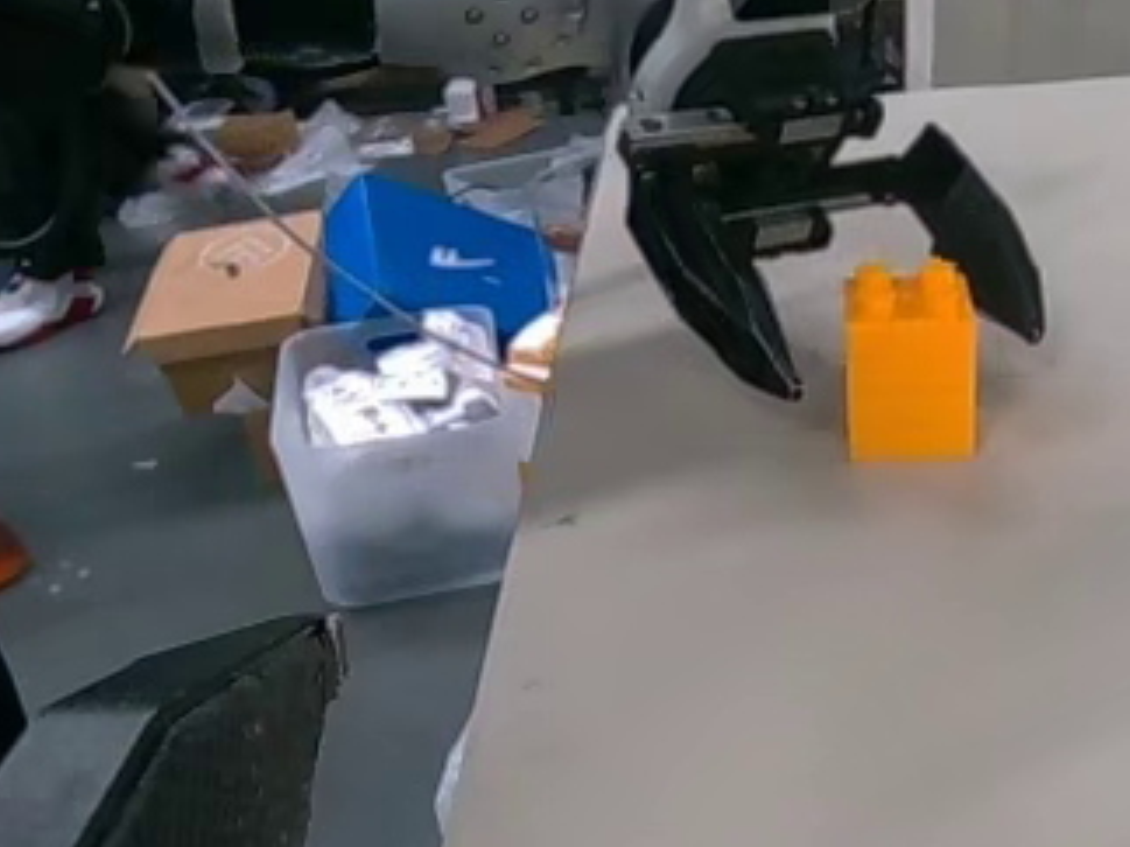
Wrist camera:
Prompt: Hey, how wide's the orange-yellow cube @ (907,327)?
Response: 3.0cm

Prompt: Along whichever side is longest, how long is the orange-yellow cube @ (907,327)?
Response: 4.4cm

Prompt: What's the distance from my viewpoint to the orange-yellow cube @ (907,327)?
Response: 32.8cm

